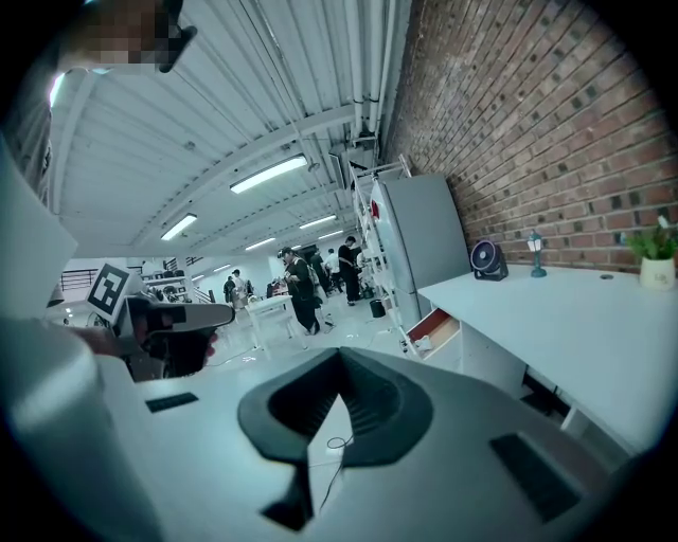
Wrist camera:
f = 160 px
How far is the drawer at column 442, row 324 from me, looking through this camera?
0.82 m.
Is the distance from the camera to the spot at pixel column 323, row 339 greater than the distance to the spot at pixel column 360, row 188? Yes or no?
Yes.
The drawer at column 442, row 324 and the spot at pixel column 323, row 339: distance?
1.78 m.
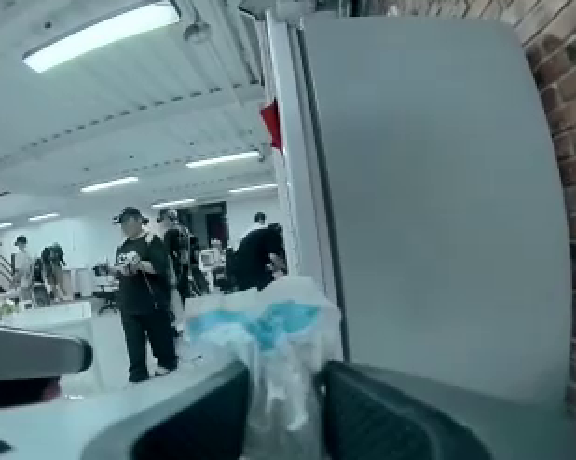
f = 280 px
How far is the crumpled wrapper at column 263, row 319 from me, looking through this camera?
0.11 m.
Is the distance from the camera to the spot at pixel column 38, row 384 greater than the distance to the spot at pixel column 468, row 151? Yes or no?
No.
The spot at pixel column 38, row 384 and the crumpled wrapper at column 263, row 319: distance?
0.18 m.
